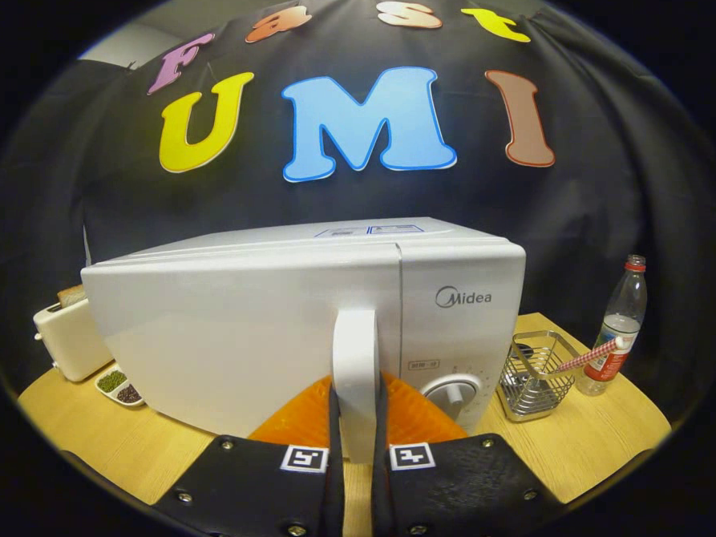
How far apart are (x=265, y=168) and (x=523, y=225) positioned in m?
0.538

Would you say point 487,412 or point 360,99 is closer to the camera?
point 487,412

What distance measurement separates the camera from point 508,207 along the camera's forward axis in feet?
1.473

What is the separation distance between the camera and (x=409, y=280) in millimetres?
121

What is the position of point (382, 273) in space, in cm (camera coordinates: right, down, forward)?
(1.1, 0.3, 12.1)

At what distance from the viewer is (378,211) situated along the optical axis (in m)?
0.468

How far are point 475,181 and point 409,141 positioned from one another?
15.1cm

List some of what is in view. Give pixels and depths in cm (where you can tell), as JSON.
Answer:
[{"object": "small dish", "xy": [121, 387]}, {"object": "microwave", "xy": [287, 312], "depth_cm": 12.8}, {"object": "wire basket", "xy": [535, 377]}, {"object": "control panel", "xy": [459, 328], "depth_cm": 12.7}, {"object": "table", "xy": [103, 441]}, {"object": "bottle", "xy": [620, 328]}]

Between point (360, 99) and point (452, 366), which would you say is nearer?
point (452, 366)

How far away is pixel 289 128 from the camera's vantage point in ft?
1.460

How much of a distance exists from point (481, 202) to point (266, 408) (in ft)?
1.625

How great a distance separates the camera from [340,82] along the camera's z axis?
41.2cm

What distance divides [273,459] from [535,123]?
69.5cm

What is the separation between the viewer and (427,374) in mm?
135

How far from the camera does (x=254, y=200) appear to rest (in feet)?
1.600

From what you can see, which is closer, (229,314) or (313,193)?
(229,314)

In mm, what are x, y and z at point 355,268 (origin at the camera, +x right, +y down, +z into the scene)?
(-1, 0, 121)

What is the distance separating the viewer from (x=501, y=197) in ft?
1.459
